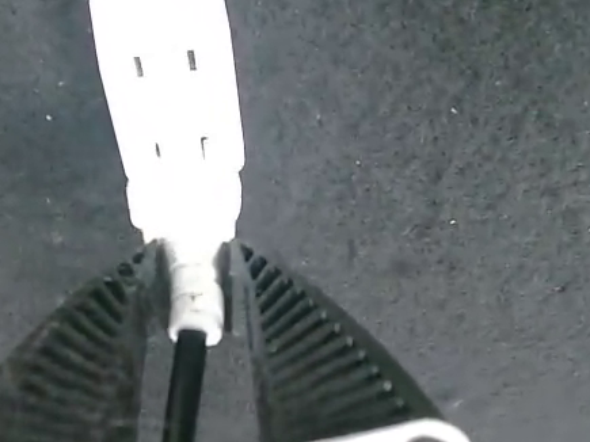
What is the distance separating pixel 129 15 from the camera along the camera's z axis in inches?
5.18

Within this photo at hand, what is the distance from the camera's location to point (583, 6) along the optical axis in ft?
0.513

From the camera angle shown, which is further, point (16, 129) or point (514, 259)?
point (514, 259)

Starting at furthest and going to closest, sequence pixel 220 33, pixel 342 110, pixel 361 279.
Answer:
pixel 361 279, pixel 342 110, pixel 220 33

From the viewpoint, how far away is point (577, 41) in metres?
0.162

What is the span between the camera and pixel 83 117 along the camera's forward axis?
0.151m

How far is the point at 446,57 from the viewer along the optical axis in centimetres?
15.9

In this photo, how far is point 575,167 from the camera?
0.185 m

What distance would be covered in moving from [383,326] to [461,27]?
0.332 ft

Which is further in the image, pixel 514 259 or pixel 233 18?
pixel 514 259

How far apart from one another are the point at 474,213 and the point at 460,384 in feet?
0.250

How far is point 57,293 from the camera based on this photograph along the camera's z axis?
183 millimetres

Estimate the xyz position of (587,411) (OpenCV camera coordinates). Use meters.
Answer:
(0.112, 0.073, 0.256)

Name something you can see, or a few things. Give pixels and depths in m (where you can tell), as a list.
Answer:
- long white outlet strip (174, 121): 0.140 m
- black lead (182, 418)

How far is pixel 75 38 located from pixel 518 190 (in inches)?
5.14

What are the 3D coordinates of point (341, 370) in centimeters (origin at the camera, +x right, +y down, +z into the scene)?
(0.7, 2.3, 9.8)

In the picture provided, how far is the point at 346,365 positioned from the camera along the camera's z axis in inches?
3.88

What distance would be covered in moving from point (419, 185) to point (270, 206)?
0.043 metres
